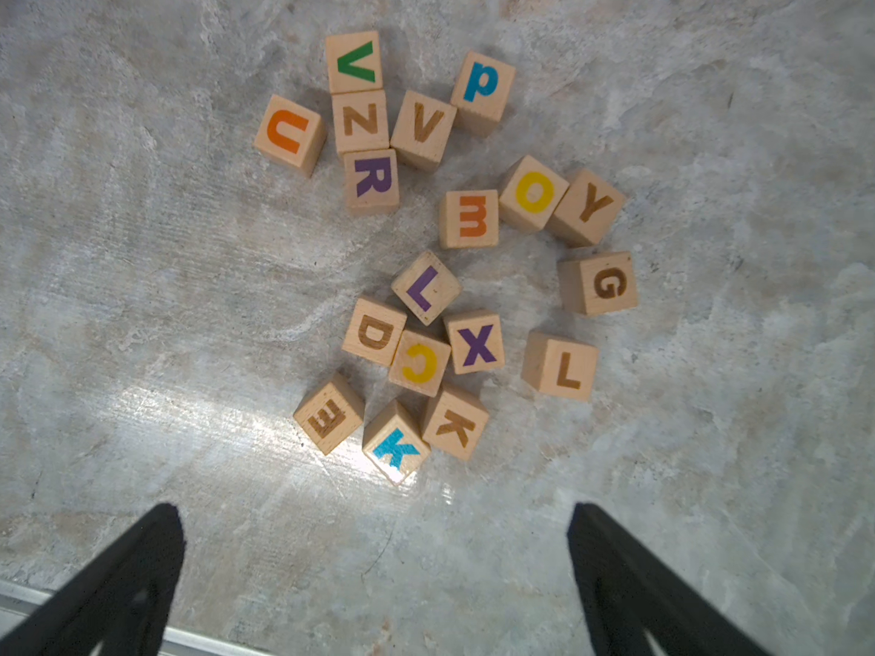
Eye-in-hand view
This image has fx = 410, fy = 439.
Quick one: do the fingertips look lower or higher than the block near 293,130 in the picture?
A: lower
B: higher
A: lower

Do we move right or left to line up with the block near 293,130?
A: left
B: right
A: left

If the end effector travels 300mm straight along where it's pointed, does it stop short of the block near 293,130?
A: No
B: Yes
A: No

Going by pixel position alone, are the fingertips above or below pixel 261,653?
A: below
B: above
B: above

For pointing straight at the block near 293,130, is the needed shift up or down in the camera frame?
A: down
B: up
B: up

